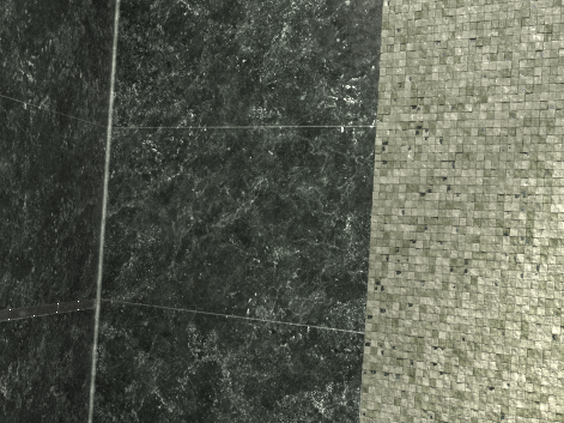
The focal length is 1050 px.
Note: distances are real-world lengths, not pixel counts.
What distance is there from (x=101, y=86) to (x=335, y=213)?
0.96 metres

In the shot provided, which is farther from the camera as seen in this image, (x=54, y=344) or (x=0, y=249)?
(x=54, y=344)

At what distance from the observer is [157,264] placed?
3.25 m

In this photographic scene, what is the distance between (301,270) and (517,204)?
0.68 meters

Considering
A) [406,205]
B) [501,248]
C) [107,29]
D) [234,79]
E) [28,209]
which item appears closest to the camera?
[501,248]

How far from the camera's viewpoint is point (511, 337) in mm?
2480

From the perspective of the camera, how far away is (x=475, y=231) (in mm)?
2560

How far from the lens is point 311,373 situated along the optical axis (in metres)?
2.86

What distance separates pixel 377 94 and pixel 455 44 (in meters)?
0.26

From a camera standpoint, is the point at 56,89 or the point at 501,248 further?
the point at 56,89

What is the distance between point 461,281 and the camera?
258 cm

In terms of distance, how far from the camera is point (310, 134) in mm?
2907

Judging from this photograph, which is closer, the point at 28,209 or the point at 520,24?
the point at 520,24

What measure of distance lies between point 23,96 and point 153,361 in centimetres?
91

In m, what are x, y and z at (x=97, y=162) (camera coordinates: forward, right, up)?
(3.35, -0.57, 0.15)

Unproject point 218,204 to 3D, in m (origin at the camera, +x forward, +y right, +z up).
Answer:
(3.11, -0.18, 0.02)

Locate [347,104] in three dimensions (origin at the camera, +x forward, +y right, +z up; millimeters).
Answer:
(2834, 180, 288)

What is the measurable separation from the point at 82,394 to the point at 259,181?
924 mm

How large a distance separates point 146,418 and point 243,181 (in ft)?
2.65

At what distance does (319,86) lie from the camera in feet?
9.51

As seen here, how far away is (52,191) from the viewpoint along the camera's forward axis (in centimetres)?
304

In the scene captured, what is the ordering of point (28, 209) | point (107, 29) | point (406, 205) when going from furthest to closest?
point (107, 29), point (28, 209), point (406, 205)

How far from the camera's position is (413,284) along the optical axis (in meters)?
2.67
